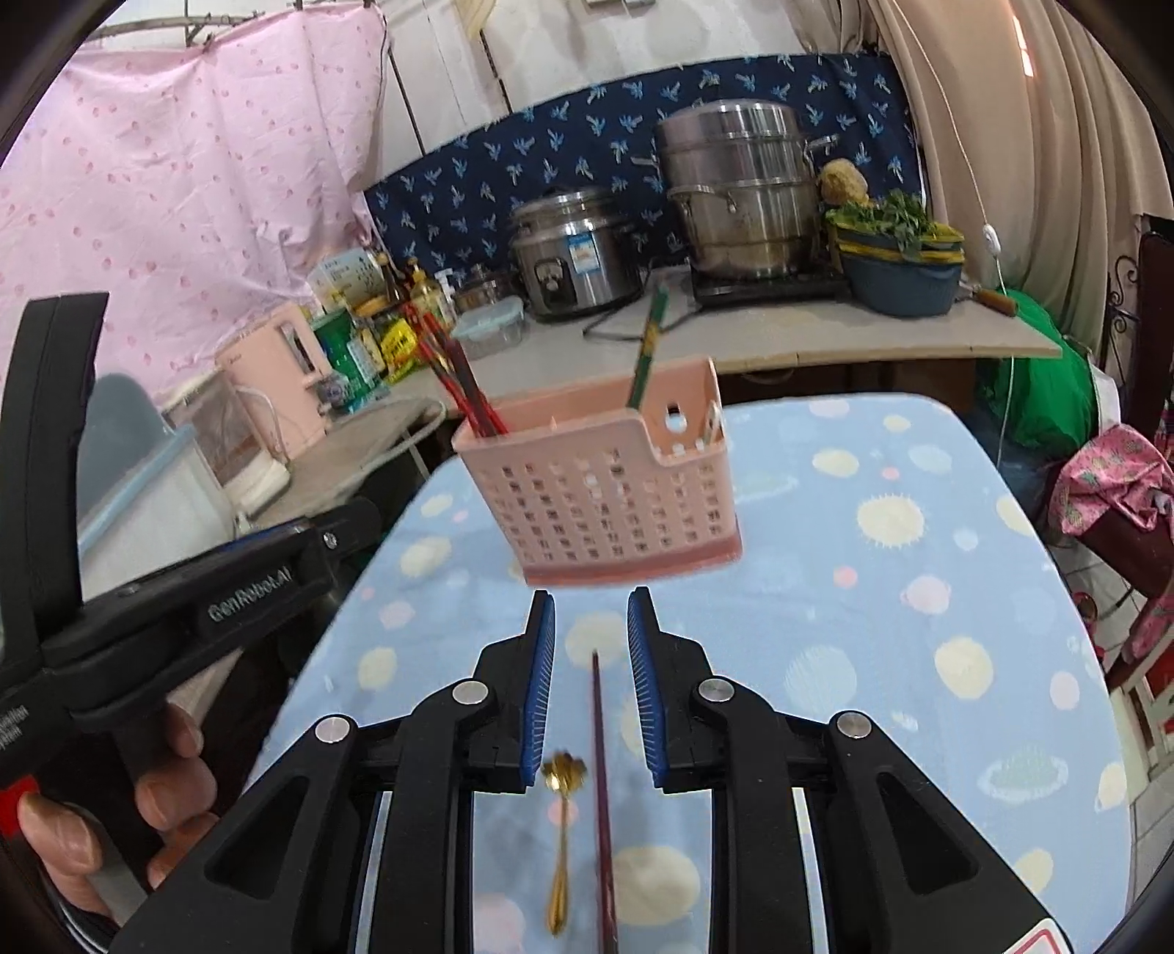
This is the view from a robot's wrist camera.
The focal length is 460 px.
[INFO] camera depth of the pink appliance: 60.6 cm
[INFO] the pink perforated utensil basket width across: 17.6 cm
